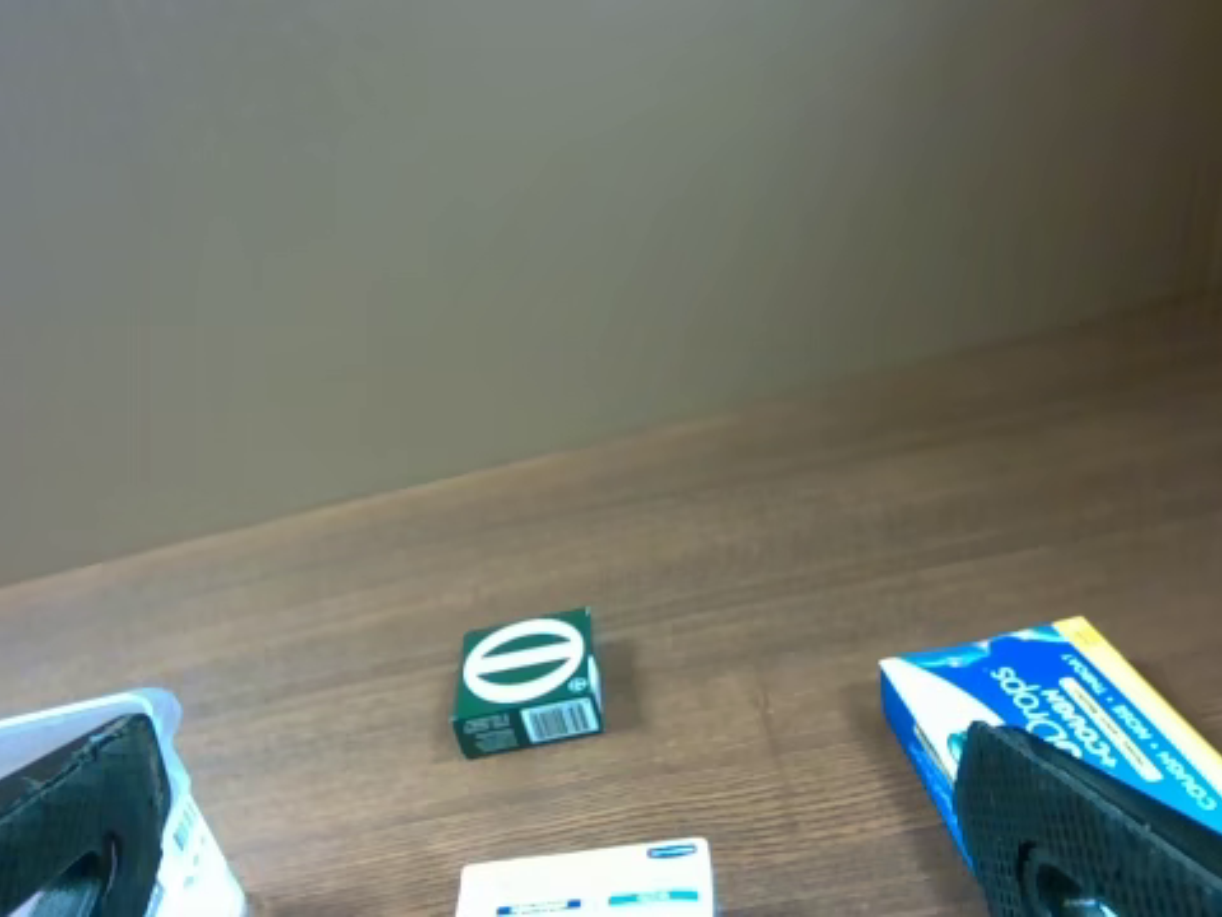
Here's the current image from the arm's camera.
Tell me how wide the dark green box is. Give it in inches. Tell me briefly.
The physical width of the dark green box comes out to 2.5 inches.

Checking: how far is the dark green box from my camera right now in inches? Tell me briefly.
The dark green box is at a depth of 14.7 inches.

